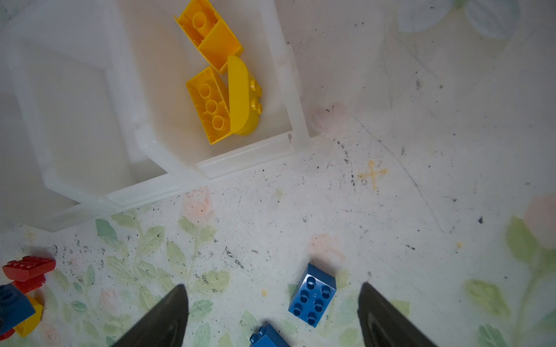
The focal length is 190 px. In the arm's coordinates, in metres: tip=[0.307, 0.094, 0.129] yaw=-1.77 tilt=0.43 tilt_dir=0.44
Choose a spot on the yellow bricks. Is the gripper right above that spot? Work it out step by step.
Yellow bricks: at (222, 99)
Where the gripper would land: (303, 217)
Offset right in the image ≈ -0.083 m
Offset up in the image ≈ 0.115 m
Image right, in the arm's axes = (cos(yaw), sin(yaw)) = (cos(-1.77), sin(-1.77)) = (-0.198, -0.980)
Image up, in the arm's axes = (-sin(yaw), cos(yaw)) = (0.980, -0.198)
Move = offset right × image right + offset up × image up = -0.083 × (-0.198, -0.980) + 0.115 × (0.980, -0.198) = (0.129, 0.059) m
New position = tip + move = (0.307, 0.094) + (0.129, 0.059) = (0.436, 0.153) m
Length of the move = √(0.129² + 0.059²) = 0.142 m
Lined up (within 0.02 m)? 0.142 ≥ 0.02, so no
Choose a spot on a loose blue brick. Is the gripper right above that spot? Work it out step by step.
Loose blue brick: at (313, 294)
Where the gripper would land: (303, 217)
Offset right in the image ≈ 0.014 m
Offset up in the image ≈ -0.068 m
Image right, in the arm's axes = (cos(yaw), sin(yaw)) = (cos(-1.77), sin(-1.77)) = (-0.198, -0.980)
Image up, in the arm's axes = (-sin(yaw), cos(yaw)) = (0.980, -0.198)
Move = offset right × image right + offset up × image up = 0.014 × (-0.198, -0.980) + (-0.068) × (0.980, -0.198) = (-0.069, 0.000) m
New position = tip + move = (0.307, 0.094) + (-0.069, 0.000) = (0.238, 0.094) m
Length of the move = √((-0.069)² + 0.000²) = 0.069 m
Lined up (within 0.02 m)? 0.069 ≥ 0.02, so no
